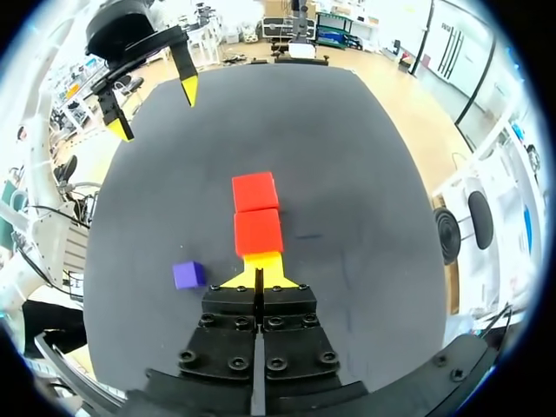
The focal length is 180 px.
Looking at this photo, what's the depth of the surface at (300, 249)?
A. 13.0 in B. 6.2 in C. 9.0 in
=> C. 9.0 in
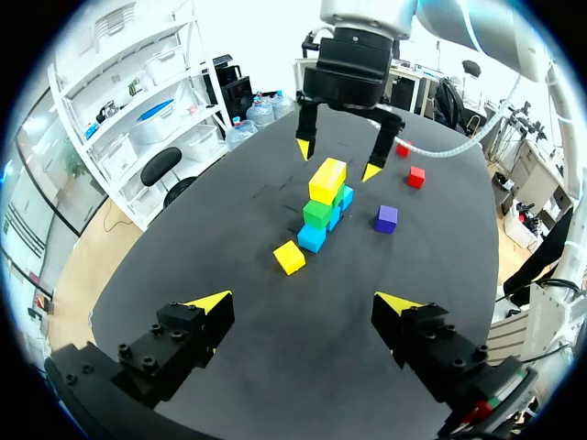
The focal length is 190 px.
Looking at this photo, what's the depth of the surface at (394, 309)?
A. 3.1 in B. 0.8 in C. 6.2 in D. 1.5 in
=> A. 3.1 in
